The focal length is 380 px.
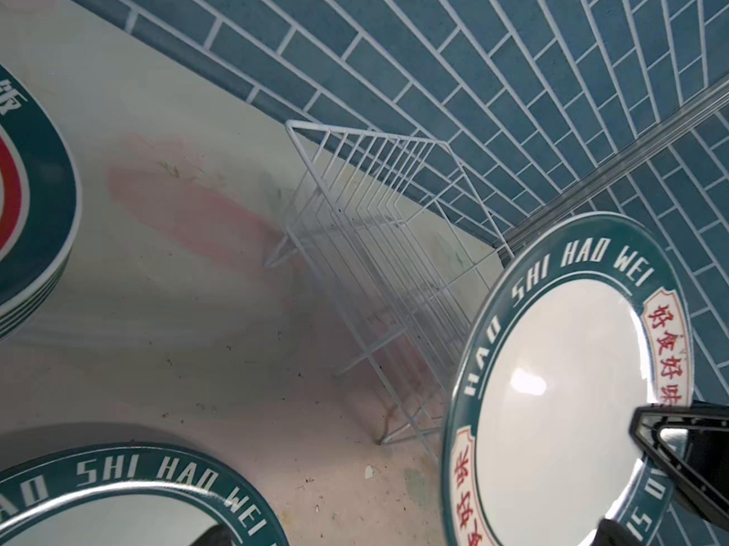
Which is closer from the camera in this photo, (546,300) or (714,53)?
(546,300)

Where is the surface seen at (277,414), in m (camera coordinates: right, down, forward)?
(-0.066, 0.104, 0.293)

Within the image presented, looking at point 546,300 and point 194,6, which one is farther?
point 194,6

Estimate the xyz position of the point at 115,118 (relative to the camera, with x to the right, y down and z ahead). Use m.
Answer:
(-0.196, -0.113, 0.346)

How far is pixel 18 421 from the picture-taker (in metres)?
0.203

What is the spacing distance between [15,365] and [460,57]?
53.4 cm

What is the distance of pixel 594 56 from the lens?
56.2 cm

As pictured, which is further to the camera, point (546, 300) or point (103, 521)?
point (103, 521)

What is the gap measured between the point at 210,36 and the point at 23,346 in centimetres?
35.4

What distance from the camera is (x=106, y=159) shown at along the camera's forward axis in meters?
0.320

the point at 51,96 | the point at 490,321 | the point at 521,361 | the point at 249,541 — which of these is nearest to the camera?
the point at 490,321

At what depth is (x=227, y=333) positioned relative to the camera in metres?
0.304

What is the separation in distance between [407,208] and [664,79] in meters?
0.490

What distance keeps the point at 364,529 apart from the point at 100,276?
25.4 centimetres

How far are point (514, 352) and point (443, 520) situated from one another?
0.201ft

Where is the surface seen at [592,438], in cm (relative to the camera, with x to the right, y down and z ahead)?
(11.1, 7.5, 16.3)

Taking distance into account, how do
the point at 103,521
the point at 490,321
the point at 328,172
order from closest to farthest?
the point at 490,321
the point at 103,521
the point at 328,172

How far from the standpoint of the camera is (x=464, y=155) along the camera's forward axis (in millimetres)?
663

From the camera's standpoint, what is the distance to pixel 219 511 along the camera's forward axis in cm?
21.6

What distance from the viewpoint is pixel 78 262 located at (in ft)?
0.869

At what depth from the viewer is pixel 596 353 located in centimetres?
16.3

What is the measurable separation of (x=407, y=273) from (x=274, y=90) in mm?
269

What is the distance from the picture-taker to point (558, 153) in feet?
2.343
